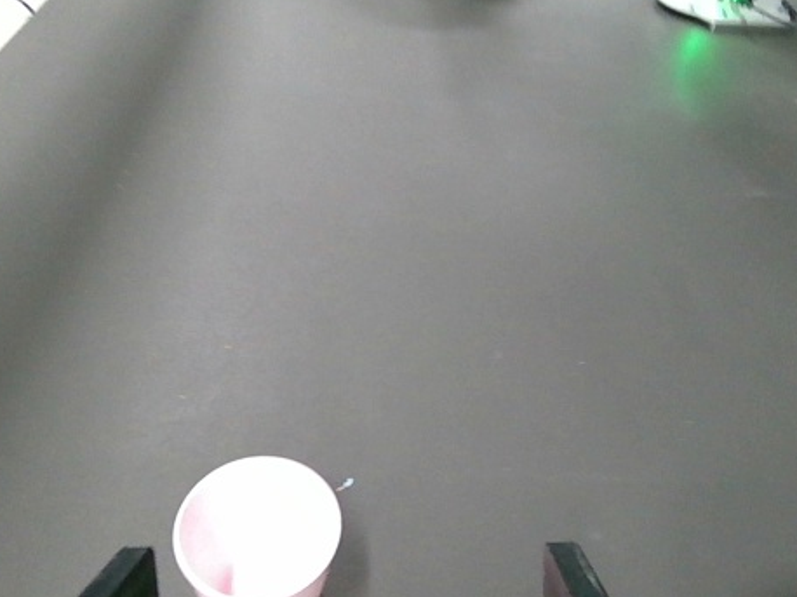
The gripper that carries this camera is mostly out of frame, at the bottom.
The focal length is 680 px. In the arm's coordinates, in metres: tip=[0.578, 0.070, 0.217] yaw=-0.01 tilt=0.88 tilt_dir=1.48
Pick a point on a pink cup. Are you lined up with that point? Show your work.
Pink cup: pixel (258, 524)
Going straight down, the gripper lands: below the image
Offset right in the image ~ -0.049 m
Offset up in the image ~ 0.115 m
Image right, in the arm's axes = (cos(yaw), sin(yaw)) = (cos(-0.01), sin(-0.01)) = (1.000, -0.010)
Image up, in the arm's axes = (-sin(yaw), cos(yaw)) = (0.010, 1.000)
Move = offset right * image right + offset up * image up = -0.049 * (1.000, -0.010) + 0.115 * (0.010, 1.000) = (-0.048, 0.115) m
Target = tip + move = (0.578, 0.070) + (-0.048, 0.115) = (0.530, 0.185) m
Length of the move = sqrt((-0.048)**2 + 0.115**2) = 0.125 m
Lined up (within 0.02 m)? 0.125 >= 0.02, so no
